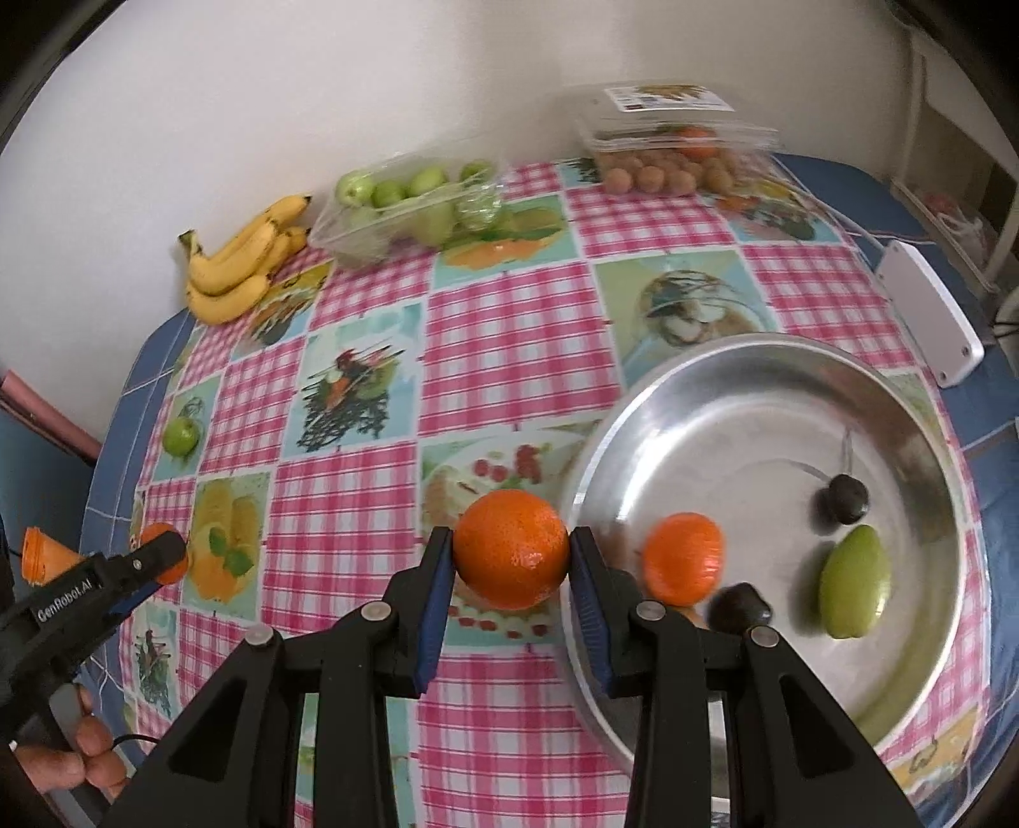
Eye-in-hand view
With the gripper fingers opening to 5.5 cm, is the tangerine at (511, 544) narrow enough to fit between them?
Yes
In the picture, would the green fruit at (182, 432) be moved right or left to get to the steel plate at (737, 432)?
Right
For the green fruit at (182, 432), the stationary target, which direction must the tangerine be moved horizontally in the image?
Left
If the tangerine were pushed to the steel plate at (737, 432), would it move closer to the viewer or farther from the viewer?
Farther
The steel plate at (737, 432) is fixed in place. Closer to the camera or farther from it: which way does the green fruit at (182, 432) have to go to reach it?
Closer
